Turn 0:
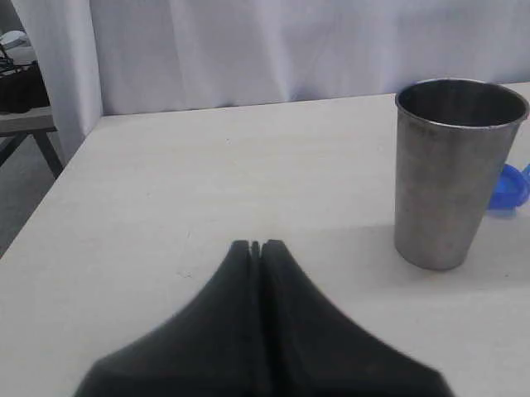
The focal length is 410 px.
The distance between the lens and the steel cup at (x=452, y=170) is 28.7 centimeters.
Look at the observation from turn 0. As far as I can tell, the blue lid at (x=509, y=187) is 42.4 centimeters from the camera.
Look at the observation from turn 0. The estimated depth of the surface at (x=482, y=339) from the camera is 28.8 centimeters.
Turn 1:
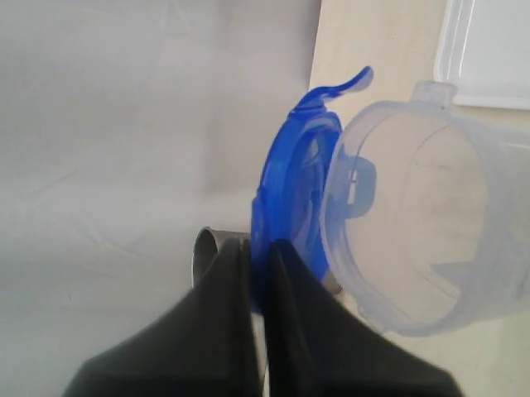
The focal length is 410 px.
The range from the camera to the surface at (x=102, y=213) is 45.5 centimeters.
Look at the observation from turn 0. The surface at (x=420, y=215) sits 32.1 centimeters from the camera.
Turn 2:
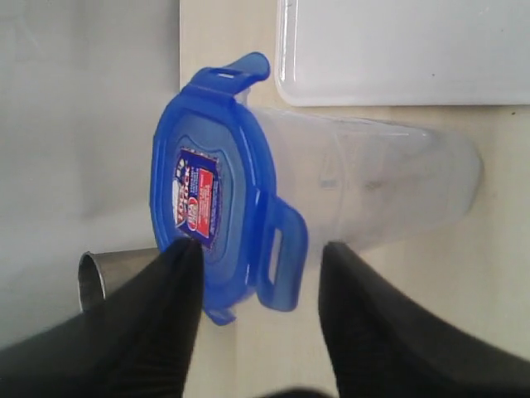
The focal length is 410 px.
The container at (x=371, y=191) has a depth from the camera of 17.8 centimeters.
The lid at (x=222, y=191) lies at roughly 14.0 centimeters from the camera.
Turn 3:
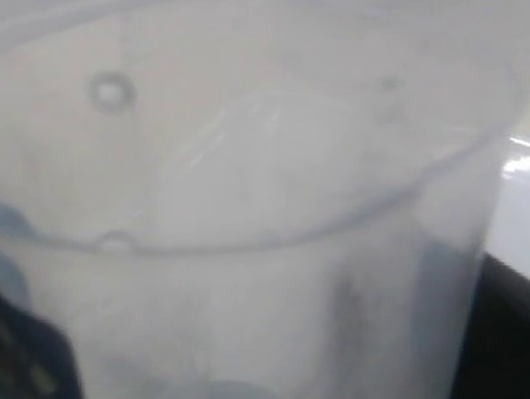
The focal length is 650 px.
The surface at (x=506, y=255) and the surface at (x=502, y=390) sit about 16.2 centimeters from each other.
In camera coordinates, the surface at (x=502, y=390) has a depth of 9.2 centimeters.
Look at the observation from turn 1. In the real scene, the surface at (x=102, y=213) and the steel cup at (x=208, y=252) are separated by 12.6 centimeters, point to point.
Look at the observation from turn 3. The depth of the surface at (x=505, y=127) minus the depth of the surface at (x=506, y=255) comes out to 7.9 centimeters.
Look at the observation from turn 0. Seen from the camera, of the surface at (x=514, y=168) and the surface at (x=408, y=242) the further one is the surface at (x=514, y=168).
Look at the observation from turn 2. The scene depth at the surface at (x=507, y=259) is 23.2 centimeters.
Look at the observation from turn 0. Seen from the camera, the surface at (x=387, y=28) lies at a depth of 62.5 centimeters.
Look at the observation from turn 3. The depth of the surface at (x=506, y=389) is 9.1 centimeters.
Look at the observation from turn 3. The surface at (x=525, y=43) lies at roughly 41.3 centimeters from the camera.
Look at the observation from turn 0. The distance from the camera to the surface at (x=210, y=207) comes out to 44.8 centimeters.
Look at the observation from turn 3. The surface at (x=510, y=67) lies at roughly 38.0 centimeters from the camera.
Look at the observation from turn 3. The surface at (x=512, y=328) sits 8.9 centimeters from the camera.
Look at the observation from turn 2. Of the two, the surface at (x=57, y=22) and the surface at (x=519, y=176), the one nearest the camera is the surface at (x=519, y=176).
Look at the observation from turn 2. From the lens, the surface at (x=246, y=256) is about 13.1 centimeters away.
